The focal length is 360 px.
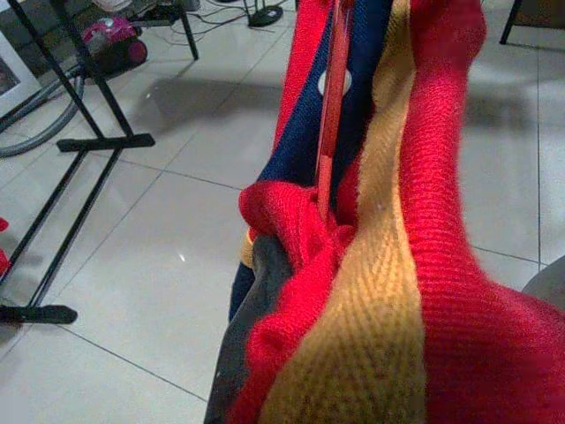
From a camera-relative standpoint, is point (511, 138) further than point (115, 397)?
Yes

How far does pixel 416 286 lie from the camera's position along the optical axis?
5.8 centimetres

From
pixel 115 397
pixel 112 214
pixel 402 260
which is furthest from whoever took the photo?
pixel 112 214

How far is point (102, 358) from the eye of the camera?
78.7 centimetres

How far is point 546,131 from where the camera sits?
1.05 metres

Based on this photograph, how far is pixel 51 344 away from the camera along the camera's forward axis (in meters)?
0.82

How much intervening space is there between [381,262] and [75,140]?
139.1 centimetres

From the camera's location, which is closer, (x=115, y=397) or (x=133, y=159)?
(x=115, y=397)

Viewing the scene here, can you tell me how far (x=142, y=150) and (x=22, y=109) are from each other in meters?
0.61

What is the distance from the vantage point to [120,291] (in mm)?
881

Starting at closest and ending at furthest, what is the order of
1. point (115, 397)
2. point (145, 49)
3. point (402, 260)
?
point (402, 260) < point (115, 397) < point (145, 49)

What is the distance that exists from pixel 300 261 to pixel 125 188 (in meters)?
1.15

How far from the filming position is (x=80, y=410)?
0.73 metres

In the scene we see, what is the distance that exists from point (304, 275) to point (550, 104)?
4.555 feet

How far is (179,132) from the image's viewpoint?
1233mm

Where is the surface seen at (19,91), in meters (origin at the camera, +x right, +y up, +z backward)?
(-1.013, 0.474, -1.366)

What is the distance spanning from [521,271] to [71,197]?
1.24 m

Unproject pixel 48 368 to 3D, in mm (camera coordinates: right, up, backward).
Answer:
(-518, -338, -785)

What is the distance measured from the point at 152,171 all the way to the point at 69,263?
1.170ft

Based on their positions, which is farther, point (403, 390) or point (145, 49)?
point (145, 49)

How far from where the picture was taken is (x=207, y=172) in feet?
3.60

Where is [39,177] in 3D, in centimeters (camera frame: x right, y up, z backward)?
(-80.0, 12.0, -116.5)

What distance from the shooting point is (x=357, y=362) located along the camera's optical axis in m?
0.06
